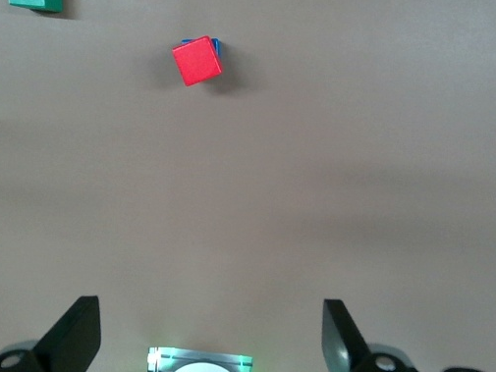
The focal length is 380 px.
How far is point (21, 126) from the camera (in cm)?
59.5
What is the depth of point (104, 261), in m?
0.663
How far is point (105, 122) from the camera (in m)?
0.593
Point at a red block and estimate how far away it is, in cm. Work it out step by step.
Location: (196, 62)
Opposite edges: (189, 41), (205, 79)
Span in the image = √((205 - 189)² + (79 - 41)²) = 41 px
Real span ≈ 4.9 cm
Depth = focal length × real span / span in the image = 380 × 4.9 / 41 = 45.4 cm
